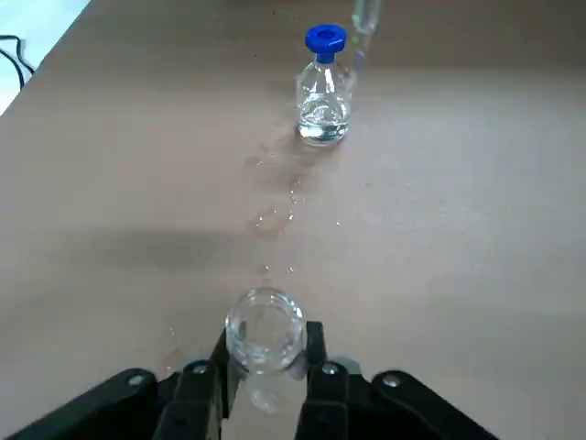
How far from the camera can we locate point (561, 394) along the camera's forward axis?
0.795 ft

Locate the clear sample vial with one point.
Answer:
(266,333)

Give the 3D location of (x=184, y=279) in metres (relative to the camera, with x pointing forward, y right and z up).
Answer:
(0.303, -0.094, -0.046)

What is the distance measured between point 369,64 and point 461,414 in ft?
1.530

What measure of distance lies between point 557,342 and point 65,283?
39.8 cm

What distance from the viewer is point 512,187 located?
345mm

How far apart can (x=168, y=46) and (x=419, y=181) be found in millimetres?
410

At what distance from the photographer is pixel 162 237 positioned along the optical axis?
12.90 inches

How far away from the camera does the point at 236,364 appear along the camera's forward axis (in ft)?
0.421

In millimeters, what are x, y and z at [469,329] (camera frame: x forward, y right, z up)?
(269, 133, -80)

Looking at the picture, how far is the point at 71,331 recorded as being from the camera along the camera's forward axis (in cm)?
28.1

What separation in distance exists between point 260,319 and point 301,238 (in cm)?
17.8

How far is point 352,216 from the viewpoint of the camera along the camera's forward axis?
33.2cm

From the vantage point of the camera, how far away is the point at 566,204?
331 mm

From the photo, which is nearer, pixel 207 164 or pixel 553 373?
pixel 553 373

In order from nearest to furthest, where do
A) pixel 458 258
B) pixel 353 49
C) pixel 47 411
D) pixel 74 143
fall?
pixel 47 411 < pixel 458 258 < pixel 74 143 < pixel 353 49

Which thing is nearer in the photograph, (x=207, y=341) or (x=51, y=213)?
(x=207, y=341)

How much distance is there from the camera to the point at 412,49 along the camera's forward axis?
19.12 inches
